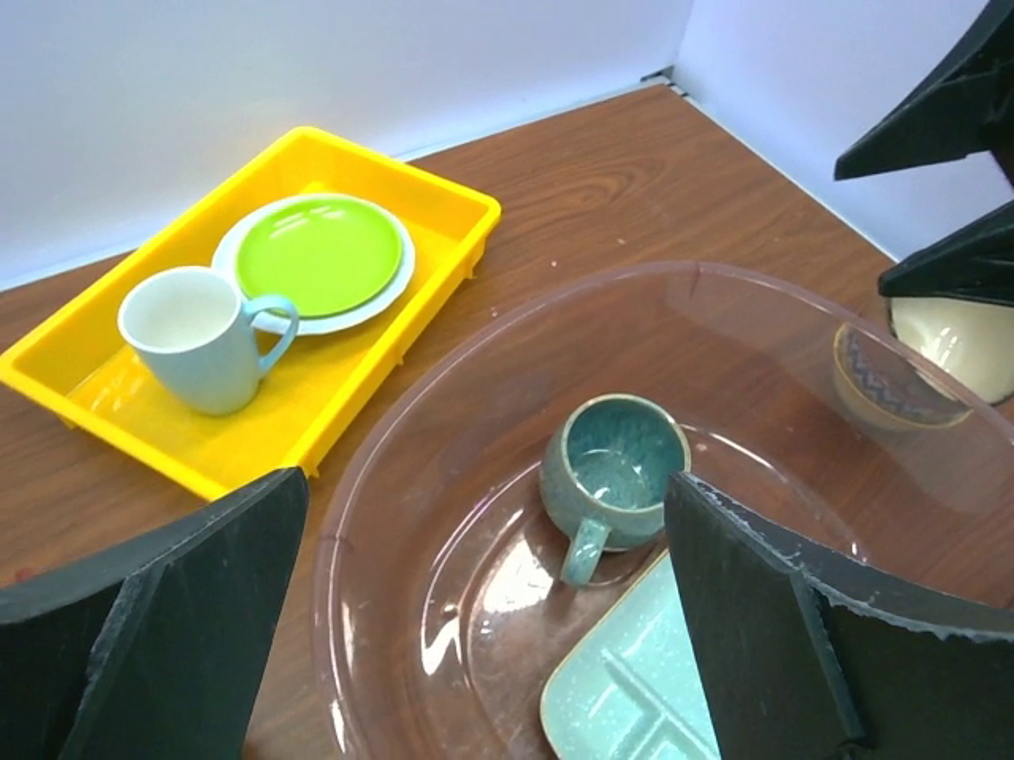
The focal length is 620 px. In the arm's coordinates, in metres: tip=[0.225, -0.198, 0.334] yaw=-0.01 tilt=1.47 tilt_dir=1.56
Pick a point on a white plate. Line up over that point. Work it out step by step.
White plate: pixel (325, 323)
Where the gripper would land: (468, 707)
Offset right in the image ≈ -0.135 m
Offset up in the image ≈ 0.288 m
Image right, in the arm's axes = (cos(yaw), sin(yaw)) = (cos(-0.01), sin(-0.01)) = (1.000, -0.010)
Image up, in the arm's axes = (-sin(yaw), cos(yaw)) = (0.010, 1.000)
Move = offset right × image right + offset up × image up = -0.135 × (1.000, -0.010) + 0.288 × (0.010, 1.000) = (-0.132, 0.289) m
Goal = tip + move = (0.225, -0.198) + (-0.132, 0.289) = (0.093, 0.091) m
Length of the move = √((-0.132)² + 0.289²) = 0.318 m
Lined up before the move (within 0.02 m)? 0.318 ≥ 0.02, so no
